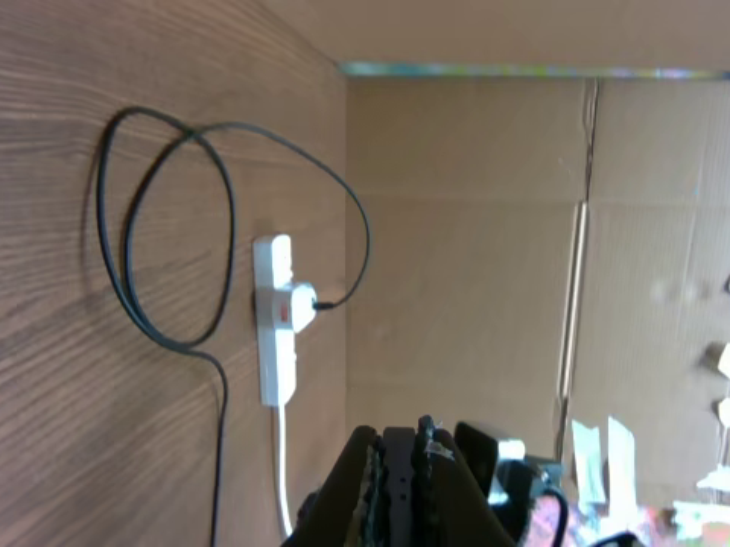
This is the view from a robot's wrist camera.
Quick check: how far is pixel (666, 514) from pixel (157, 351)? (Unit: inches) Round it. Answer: 41 inches
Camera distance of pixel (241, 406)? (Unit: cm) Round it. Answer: 56 centimetres
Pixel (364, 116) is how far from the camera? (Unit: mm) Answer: 909 millimetres
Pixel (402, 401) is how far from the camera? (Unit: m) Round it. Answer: 1.00 metres
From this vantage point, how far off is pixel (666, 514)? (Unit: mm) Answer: 942 millimetres
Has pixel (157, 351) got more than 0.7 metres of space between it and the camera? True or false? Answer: False
